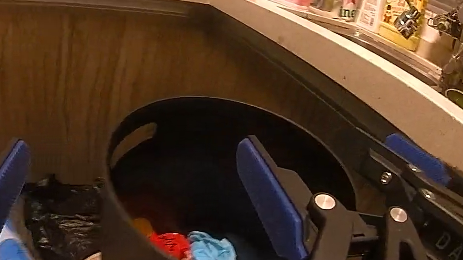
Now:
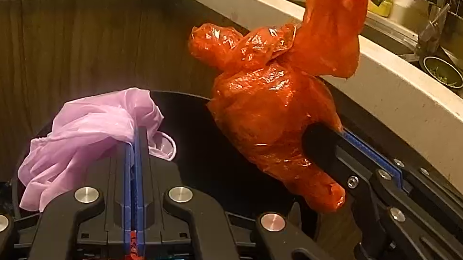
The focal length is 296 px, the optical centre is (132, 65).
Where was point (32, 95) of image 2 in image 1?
[73, 101]
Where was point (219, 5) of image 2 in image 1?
[266, 29]
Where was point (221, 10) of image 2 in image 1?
[269, 34]
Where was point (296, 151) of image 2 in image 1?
moved
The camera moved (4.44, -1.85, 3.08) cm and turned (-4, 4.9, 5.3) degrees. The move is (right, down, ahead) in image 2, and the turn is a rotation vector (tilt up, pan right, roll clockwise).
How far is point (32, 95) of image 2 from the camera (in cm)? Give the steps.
In image 1: (73, 101)
Lens distortion: too large to triangulate
Depth by eye ≈ 75.0 cm
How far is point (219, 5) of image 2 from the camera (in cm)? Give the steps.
In image 1: (266, 29)
Lens distortion: too large to triangulate
Depth by eye ≈ 46.3 cm
